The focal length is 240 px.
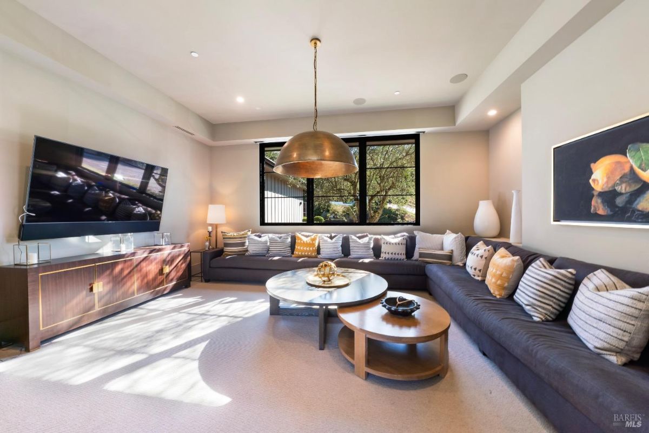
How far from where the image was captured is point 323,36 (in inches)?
96.5

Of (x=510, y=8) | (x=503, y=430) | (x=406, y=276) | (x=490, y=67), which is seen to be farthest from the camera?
(x=406, y=276)

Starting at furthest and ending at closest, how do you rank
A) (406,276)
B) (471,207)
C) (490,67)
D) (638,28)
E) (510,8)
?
(471,207), (406,276), (490,67), (510,8), (638,28)

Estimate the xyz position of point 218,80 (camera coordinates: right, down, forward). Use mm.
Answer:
(-1443, -1847, 3250)

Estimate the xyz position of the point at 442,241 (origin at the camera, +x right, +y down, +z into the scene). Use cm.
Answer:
(190, 41, 386)

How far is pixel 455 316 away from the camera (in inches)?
101

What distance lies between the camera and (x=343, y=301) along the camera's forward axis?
6.84 feet

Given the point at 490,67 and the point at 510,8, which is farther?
the point at 490,67

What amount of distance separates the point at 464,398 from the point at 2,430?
8.83ft

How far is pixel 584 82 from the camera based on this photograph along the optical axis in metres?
2.00

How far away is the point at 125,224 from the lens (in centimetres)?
319

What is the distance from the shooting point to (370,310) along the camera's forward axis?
6.70ft

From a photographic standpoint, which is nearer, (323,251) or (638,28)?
(638,28)

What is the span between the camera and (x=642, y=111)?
5.24 feet

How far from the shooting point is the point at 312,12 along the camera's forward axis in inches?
85.2

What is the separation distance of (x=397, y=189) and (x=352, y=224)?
3.69 feet

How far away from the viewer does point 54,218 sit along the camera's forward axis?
2.45m

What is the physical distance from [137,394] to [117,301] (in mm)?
1751

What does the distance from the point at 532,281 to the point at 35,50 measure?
474cm

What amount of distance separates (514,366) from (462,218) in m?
3.23

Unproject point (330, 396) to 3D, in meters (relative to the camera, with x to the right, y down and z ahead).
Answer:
(0.04, 1.18, 1.57)

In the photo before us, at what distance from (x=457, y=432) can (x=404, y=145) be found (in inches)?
172

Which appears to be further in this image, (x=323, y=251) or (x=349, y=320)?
(x=323, y=251)
